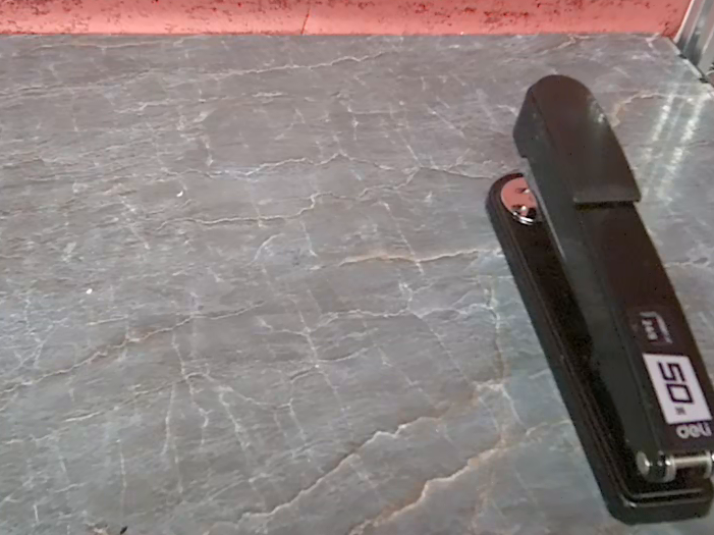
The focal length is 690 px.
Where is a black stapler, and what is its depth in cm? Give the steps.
Location: (605, 297)
Edges: (522, 102), (691, 517)
Span in pixels = √((691 - 522)² + (517 - 102)²) = 448 px
Real span ≈ 14.6 cm
Distance = focal length · real span / span in pixels = 690 · 14.6 / 448 = 22.5 cm
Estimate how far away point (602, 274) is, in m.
0.220
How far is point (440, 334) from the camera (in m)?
0.258
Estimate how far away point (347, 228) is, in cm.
29.6
